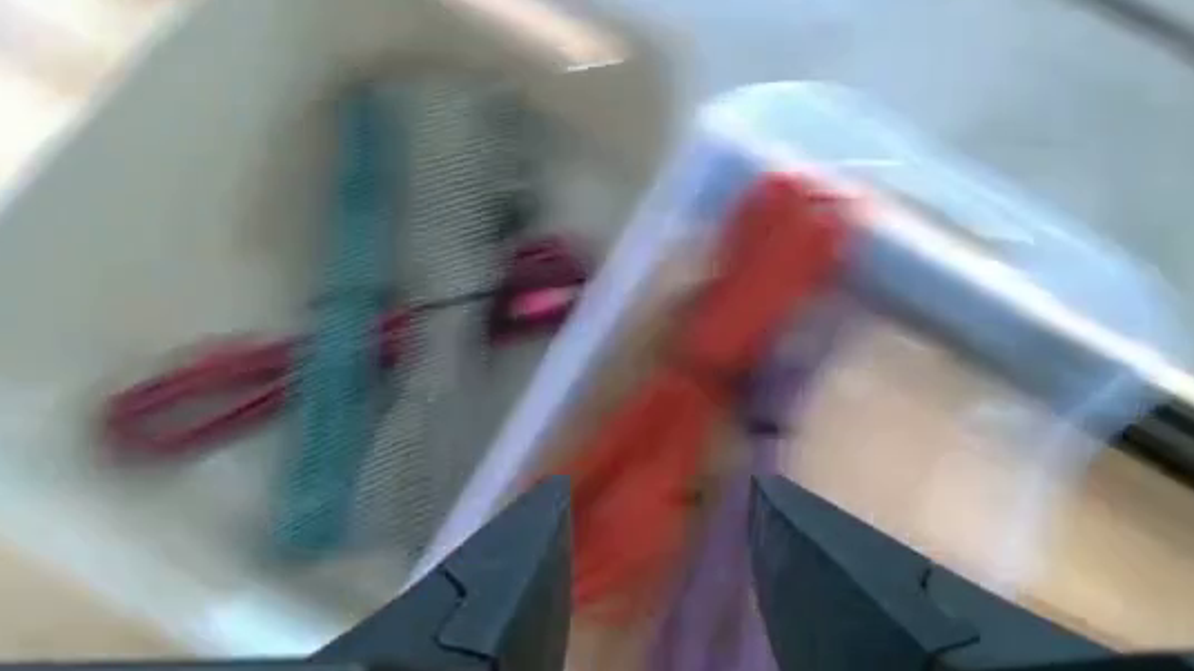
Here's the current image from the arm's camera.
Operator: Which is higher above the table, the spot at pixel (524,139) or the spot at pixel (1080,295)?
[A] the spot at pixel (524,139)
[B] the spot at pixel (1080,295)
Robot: [B]
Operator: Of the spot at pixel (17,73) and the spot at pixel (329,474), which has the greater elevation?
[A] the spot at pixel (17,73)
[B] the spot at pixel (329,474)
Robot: [B]
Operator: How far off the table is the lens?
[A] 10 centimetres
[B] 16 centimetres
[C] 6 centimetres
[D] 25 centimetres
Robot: [D]
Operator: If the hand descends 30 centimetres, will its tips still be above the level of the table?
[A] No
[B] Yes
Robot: [A]
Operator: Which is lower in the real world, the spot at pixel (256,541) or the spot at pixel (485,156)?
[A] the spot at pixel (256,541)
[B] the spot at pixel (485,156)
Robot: [A]
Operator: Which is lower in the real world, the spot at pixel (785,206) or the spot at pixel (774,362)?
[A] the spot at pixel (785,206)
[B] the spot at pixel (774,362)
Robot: [B]
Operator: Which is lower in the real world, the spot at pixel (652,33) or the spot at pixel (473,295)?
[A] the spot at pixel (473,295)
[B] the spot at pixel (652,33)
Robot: [A]
